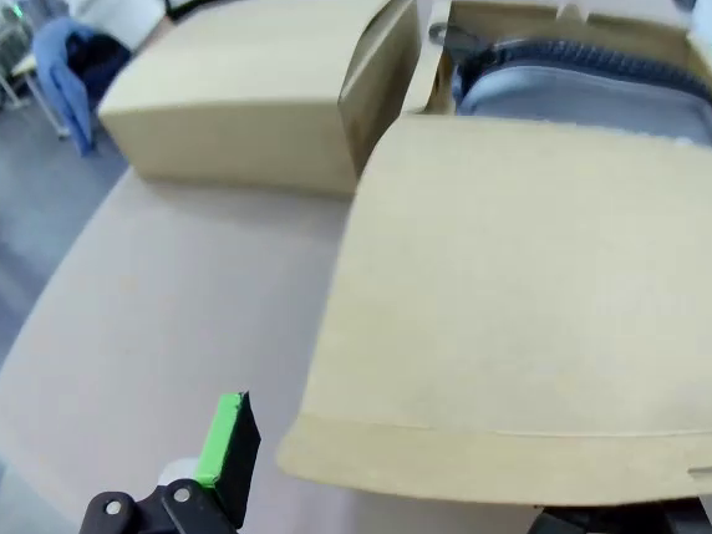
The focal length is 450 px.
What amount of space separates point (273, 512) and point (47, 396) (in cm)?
20.9

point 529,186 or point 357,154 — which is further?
point 357,154

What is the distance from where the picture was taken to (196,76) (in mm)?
313

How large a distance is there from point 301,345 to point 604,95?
0.819ft

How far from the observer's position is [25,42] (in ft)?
9.246

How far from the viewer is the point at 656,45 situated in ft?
0.985

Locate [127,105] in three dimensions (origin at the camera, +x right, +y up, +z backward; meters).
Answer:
(-0.185, 0.133, -0.319)

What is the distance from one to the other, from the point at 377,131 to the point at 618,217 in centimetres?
20.3

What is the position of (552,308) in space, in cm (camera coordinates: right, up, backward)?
(7.5, -1.5, -16.2)

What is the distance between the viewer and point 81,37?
5.626ft

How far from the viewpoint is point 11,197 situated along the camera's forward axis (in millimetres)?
2020

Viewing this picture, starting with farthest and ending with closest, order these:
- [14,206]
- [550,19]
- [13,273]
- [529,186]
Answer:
[14,206]
[13,273]
[550,19]
[529,186]

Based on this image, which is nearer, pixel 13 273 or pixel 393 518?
pixel 393 518

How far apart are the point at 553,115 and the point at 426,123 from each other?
93mm

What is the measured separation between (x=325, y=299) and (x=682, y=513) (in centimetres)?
23.9

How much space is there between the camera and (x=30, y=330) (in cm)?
32.6

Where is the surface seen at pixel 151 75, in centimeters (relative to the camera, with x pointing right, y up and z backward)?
(-17.5, 16.5, -33.6)

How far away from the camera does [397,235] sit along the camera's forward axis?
19.3 centimetres

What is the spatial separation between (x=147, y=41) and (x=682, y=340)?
707mm

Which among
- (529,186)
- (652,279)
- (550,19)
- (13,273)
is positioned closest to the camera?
(652,279)

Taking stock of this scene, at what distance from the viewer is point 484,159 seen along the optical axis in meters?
0.209

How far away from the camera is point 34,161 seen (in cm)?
217.5
